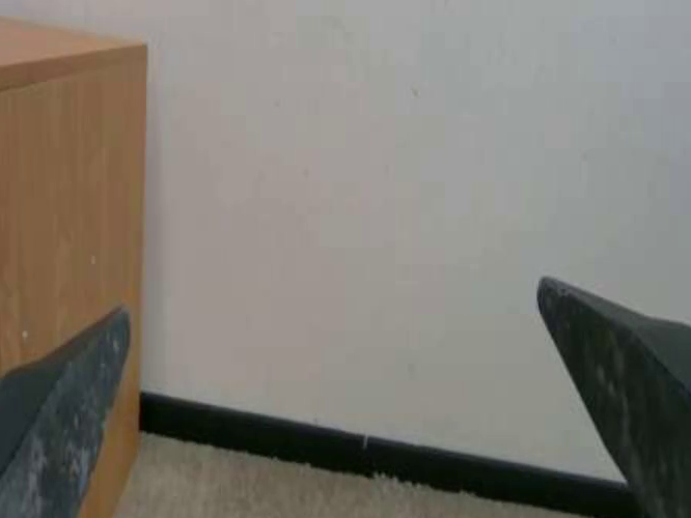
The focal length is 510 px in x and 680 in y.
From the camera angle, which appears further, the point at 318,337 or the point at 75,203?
the point at 318,337

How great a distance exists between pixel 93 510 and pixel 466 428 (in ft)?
1.810

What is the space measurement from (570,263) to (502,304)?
0.101 m

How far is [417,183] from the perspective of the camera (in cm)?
70.6

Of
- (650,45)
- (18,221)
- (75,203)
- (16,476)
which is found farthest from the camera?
(650,45)

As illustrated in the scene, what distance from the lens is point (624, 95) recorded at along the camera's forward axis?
687mm

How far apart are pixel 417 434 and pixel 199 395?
352 mm

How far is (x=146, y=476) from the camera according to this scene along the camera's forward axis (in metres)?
0.713

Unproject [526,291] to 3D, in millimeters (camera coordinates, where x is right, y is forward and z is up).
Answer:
(260, 759, -35)

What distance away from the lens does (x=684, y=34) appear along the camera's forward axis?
66.9 centimetres

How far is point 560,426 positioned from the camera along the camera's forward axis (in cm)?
83.4

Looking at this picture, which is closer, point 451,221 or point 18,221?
point 18,221

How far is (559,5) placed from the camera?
65.0 cm

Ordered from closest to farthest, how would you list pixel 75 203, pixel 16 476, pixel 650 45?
pixel 16 476, pixel 75 203, pixel 650 45

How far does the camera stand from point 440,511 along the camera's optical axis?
2.663ft

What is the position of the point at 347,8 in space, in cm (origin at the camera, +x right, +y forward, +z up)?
(0.1, 63.5, 23.6)

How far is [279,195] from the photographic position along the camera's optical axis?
2.289 feet

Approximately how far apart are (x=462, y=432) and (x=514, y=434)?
8.2 centimetres

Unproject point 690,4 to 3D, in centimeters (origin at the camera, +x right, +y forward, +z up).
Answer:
(42.2, 65.9, 23.5)

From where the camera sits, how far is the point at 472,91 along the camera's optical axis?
0.674 meters

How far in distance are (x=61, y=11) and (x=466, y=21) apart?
0.513m

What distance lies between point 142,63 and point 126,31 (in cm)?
6.8

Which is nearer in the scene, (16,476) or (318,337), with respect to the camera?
(16,476)
